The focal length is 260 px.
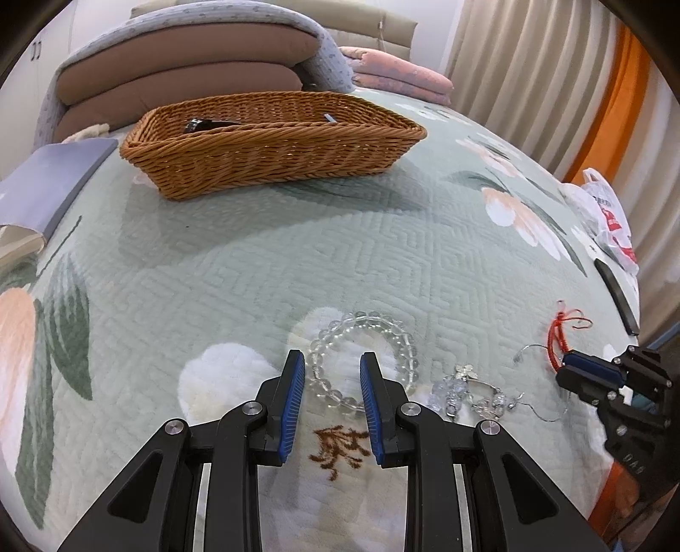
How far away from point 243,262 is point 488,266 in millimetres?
197

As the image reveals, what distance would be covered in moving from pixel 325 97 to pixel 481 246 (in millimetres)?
291

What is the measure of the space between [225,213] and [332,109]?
253 millimetres

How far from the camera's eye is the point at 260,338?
128 mm

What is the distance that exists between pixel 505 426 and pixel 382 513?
86mm

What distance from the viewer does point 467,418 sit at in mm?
116

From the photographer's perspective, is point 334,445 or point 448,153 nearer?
point 334,445

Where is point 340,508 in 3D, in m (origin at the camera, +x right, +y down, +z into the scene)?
(0.002, 0.092, 0.082)

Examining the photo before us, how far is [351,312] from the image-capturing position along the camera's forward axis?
0.147 meters

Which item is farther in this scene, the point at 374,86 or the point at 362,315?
the point at 374,86

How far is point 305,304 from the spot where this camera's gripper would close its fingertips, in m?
0.035

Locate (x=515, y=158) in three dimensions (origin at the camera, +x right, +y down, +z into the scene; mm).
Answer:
(618, -452, 653)

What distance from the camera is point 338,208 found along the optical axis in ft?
0.684

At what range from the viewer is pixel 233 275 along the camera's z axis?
0.149 meters

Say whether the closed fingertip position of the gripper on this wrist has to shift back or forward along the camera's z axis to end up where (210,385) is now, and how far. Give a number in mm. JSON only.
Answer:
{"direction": "back", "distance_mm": 24}

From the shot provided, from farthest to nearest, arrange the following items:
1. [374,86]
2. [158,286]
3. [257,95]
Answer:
[374,86]
[257,95]
[158,286]

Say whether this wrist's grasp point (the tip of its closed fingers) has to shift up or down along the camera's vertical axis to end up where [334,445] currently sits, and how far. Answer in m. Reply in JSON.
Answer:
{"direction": "down", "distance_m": 0.033}

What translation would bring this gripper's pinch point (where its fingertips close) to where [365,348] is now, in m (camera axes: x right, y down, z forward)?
(0.017, -0.004, 0.005)

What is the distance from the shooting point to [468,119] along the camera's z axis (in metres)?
1.033

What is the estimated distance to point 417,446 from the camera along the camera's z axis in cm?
6.2

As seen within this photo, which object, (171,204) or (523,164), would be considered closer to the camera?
(171,204)

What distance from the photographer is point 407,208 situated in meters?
0.232

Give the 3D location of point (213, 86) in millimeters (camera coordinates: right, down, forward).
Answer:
(-257, -432, 385)

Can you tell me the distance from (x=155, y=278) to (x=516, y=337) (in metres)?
0.249

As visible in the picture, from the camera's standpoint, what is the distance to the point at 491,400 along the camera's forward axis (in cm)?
12.4

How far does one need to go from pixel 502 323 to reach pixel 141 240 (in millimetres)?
272

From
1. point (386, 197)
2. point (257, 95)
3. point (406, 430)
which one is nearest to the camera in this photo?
point (406, 430)
